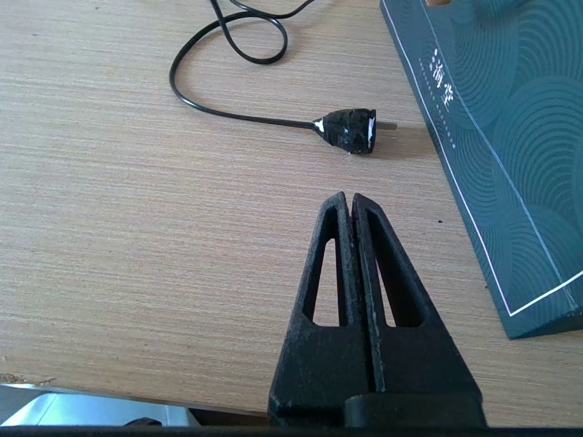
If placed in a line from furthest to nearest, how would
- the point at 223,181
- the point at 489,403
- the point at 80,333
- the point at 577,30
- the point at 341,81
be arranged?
the point at 341,81, the point at 223,181, the point at 80,333, the point at 489,403, the point at 577,30

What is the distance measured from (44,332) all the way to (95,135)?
0.140 metres

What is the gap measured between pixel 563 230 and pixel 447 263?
0.081 meters

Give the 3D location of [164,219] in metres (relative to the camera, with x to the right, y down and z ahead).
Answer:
(-0.080, 0.001, 0.255)

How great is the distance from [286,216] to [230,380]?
0.334ft

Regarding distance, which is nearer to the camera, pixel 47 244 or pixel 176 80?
pixel 47 244

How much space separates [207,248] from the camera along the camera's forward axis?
0.803ft

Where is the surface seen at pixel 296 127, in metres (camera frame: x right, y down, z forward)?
(0.004, -0.066, 0.286)

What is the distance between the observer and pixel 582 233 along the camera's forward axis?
147 millimetres

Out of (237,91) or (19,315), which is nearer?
(19,315)

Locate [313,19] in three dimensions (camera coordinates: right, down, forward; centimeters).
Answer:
(1.9, -17.3, 33.9)

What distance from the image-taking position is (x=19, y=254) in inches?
9.81

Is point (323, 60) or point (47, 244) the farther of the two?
point (323, 60)

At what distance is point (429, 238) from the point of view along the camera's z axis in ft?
0.791

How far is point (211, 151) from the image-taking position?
27.9 cm

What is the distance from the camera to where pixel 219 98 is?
0.303 m

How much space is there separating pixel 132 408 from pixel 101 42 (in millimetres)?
290

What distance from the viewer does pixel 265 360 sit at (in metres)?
0.212

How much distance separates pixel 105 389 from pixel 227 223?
0.365 ft

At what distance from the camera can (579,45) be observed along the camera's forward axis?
0.137 meters

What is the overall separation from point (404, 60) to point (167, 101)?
18.1cm

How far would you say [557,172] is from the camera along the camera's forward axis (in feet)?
0.515

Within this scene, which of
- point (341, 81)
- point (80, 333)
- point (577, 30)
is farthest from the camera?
point (341, 81)
